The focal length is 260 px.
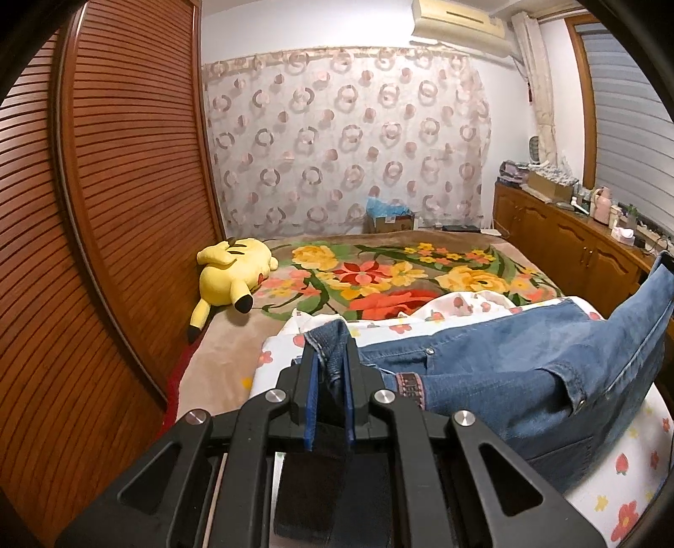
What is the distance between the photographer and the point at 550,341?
10.54 inches

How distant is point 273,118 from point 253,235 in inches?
37.18

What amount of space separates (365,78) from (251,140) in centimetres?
95.4

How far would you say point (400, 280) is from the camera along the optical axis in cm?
99.8

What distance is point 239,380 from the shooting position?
1.820 feet

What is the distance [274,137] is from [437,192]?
130.1 centimetres

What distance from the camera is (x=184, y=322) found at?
75.7 cm

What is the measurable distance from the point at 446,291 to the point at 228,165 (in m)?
1.722

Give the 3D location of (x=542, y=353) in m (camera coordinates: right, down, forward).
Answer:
(0.285, 0.094, 0.254)

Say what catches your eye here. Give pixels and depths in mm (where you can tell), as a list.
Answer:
- white flowered sheet (624, 464)
- blue denim pants (506, 363): 253 mm
- yellow plush toy (232, 274): 815 mm
- slatted wooden wardrobe doors (105, 211)

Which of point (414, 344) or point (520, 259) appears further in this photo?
point (520, 259)

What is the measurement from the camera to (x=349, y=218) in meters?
1.977

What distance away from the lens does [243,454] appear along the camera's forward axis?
51 mm

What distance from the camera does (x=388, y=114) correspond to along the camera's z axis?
1574mm

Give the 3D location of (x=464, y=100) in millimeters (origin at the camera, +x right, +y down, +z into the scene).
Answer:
(1030, -1402, 1433)

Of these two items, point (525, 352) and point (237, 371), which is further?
point (237, 371)

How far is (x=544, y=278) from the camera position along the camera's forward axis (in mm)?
910
